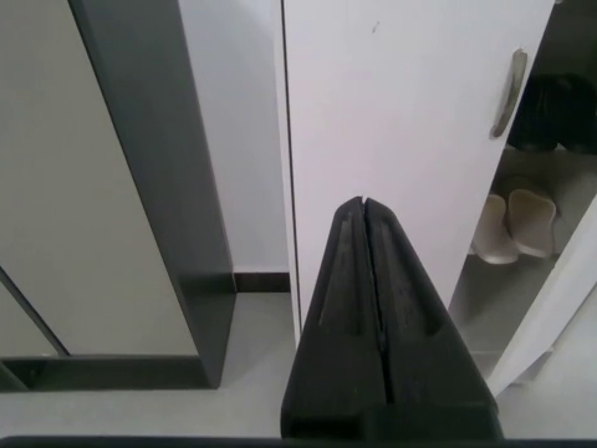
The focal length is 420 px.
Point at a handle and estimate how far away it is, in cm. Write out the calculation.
Position in the image: (519, 56)
Edge pixels: (498, 136), (523, 50)
Size in the image = sqrt((523 - 498)**2 + (136 - 50)**2) = 90 px
Physical size ~ 8.8 cm
Depth = focal length * physical size / size in the image = 420 * 8.8 / 90 = 41.1 cm
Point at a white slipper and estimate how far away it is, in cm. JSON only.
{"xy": [529, 203], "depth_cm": 75.3}
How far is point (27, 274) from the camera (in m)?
0.61
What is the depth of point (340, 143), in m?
0.45
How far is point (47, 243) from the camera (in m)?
0.56
